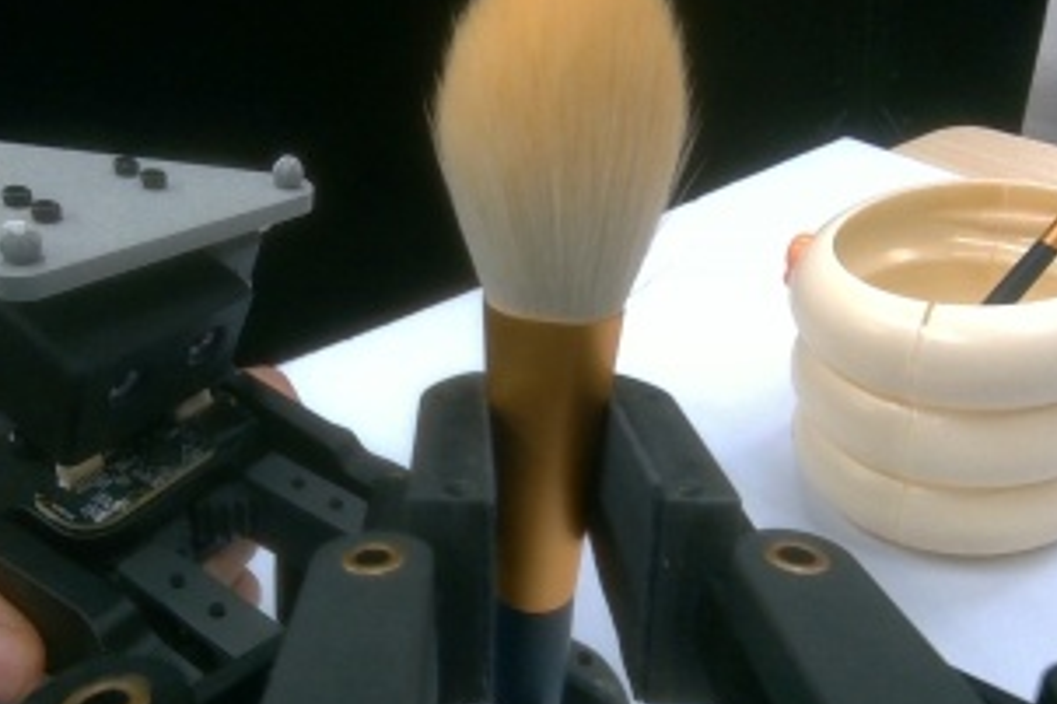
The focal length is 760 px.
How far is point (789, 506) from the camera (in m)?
0.294
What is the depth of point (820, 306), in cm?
23.9
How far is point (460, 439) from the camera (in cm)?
8.3
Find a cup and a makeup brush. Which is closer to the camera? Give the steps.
Cup: pixel (971, 401), depth ≈ 21.5 cm
Makeup brush: pixel (558, 110), depth ≈ 7.3 cm
Depths: 7.3 < 21.5
Closer to the camera: makeup brush
